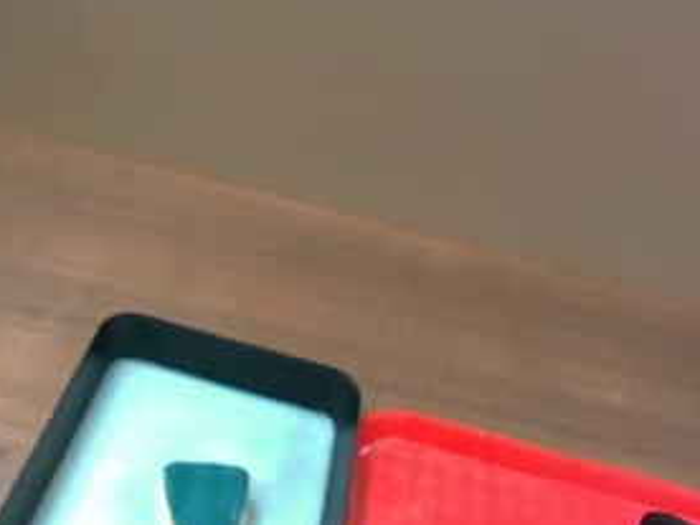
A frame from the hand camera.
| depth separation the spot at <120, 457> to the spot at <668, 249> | 30.2 centimeters. |
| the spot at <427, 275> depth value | 76.9 centimeters. |
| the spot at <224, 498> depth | 47.8 centimeters. |
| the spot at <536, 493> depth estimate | 58.4 centimeters. |
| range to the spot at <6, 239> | 66.1 centimeters. |
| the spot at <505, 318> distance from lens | 74.4 centimeters. |
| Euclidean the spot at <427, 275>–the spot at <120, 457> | 35.2 centimeters. |
